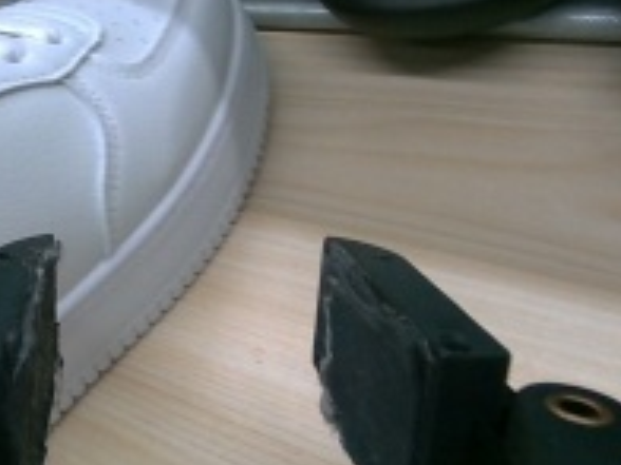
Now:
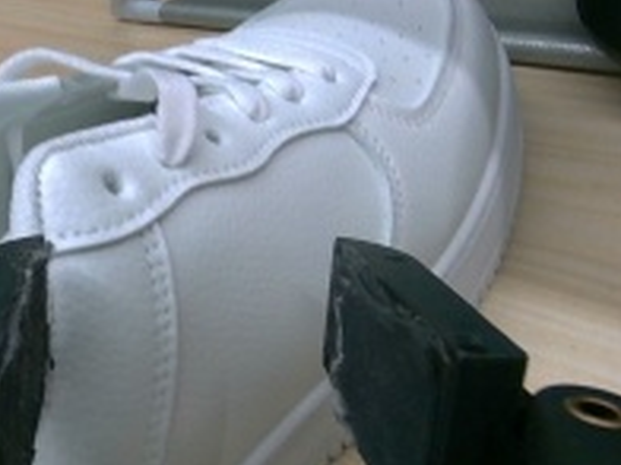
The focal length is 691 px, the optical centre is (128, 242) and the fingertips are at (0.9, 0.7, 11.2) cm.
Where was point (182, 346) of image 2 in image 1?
out of view
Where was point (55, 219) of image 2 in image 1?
out of view
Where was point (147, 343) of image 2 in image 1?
out of view
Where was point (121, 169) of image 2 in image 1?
out of view
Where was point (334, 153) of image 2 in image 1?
[49, 104]
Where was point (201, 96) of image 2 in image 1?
out of view
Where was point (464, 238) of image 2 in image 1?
[191, 177]
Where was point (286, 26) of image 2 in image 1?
[38, 2]
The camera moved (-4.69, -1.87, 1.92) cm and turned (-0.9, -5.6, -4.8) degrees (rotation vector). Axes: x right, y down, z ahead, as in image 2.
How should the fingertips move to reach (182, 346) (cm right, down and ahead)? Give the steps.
Match in image 1: out of view, so can't triangulate
Estimated depth ≈ 12.3 cm
Right of the camera = (x - centre x) · depth / focal length = (182 - 128) · 12.3 / 691 = 1.0 cm
Down from the camera = (y - centre y) · depth / focal length = (346 - 242) · 12.3 / 691 = 1.9 cm
From the fingertips = (right, down, depth) - fingertips = (1.0, 1.9, 12.3) - (0.9, 0.7, 11.2) = (0.1, 1.2, 1.1) cm
If I closed now, would that point be between the fingertips? maybe
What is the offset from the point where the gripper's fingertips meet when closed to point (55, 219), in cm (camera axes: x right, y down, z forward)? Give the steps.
Match in image 1: out of view, so can't triangulate
Estimated depth ≈ 11.5 cm
Right of the camera = (x - centre x) · depth / focal length = (55 - 128) · 11.5 / 691 = -1.2 cm
Down from the camera = (y - centre y) · depth / focal length = (219 - 242) · 11.5 / 691 = -0.4 cm
From the fingertips = (right, down, depth) - fingertips = (-1.2, -0.4, 11.5) - (0.9, 0.7, 11.2) = (-2.1, -1.1, 0.3) cm
If I closed now, would that point be between the fingertips? maybe
